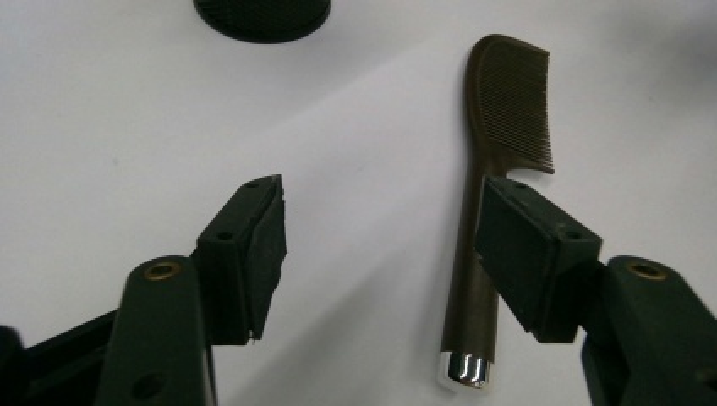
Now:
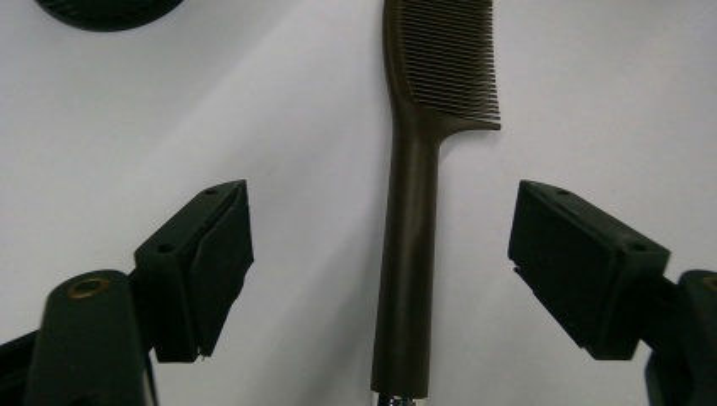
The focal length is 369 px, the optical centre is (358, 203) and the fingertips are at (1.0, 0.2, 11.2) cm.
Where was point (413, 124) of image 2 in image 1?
[486, 152]
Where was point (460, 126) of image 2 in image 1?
[521, 163]
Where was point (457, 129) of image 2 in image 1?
[518, 165]
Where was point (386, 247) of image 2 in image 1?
[460, 243]
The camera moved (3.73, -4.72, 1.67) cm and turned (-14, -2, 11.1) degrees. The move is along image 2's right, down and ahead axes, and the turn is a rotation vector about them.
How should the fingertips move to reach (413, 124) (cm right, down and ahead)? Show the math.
In image 1: (486, 152)
Lens distortion: small
Without the rotation = (486, 152) rotated by (14, 2, -11.1) degrees = (488, 26)
Shift in y = 26 - 124 = -98 px
Pixels from centre = 26 - 203 = -177 px
Depth = (focal length * move down - pixels from centre * move ahead) / shift = (369 * (-4.72) - (-177) * 1.67) / (-98) = (-1741.68 - (-295.59)) / (-98) = -1446.09 / (-98) = 14.8 cm
Right of the camera = (x - centre x) * depth / focal length = (413 - 358) * 14.8 / 369 = 2.2 cm
Down from the camera = (y - centre y) * depth / focal length = (124 - 203) * 14.8 / 369 = -3.2 cm
From the fingertips = (right, down, depth) - fingertips = (2.2, -3.2, 14.8) - (1.0, 0.2, 11.2) = (1.2, -3.4, 3.6) cm
Would closing now pinch that exact spot? no
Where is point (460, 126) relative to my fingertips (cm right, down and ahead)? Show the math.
In image 1: (521, 163)
Lens distortion: small
Without the rotation = (521, 163) rotated by (14, 2, -11.1) degrees = (528, 31)
Shift in y = 31 - 126 = -95 px
Pixels from centre = 31 - 203 = -172 px
Depth = (focal length * move down - pixels from centre * move ahead) / shift = (369 * (-4.72) - (-172) * 1.67) / (-95) = (-1741.68 - (-287.24)) / (-95) = -1454.44 / (-95) = 15.3 cm
Right of the camera = (x - centre x) * depth / focal length = (460 - 358) * 15.3 / 369 = 4.2 cm
Down from the camera = (y - centre y) * depth / focal length = (126 - 203) * 15.3 / 369 = -3.2 cm
From the fingertips = (right, down, depth) - fingertips = (4.2, -3.2, 15.3) - (1.0, 0.2, 11.2) = (3.2, -3.4, 4.1) cm
Would closing now pinch that exact spot? no
